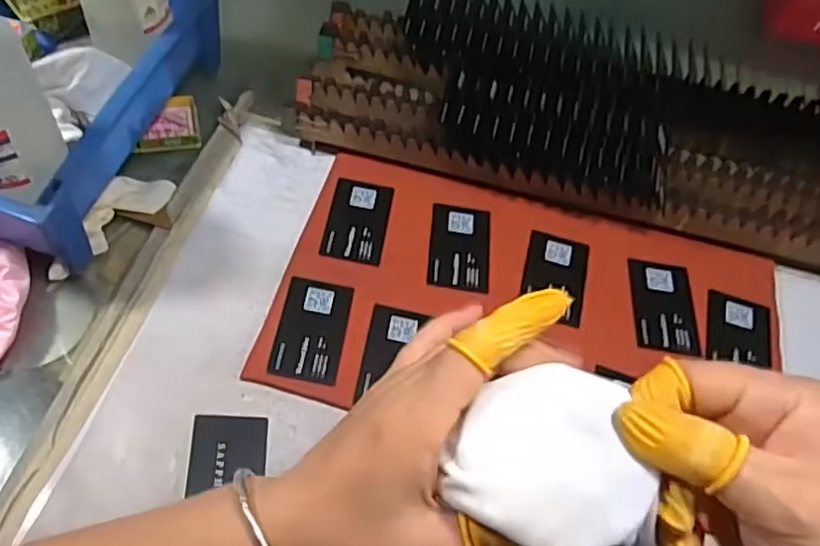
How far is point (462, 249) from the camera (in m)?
0.520
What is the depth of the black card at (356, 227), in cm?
52.8
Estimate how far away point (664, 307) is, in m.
0.504
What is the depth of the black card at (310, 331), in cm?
47.1
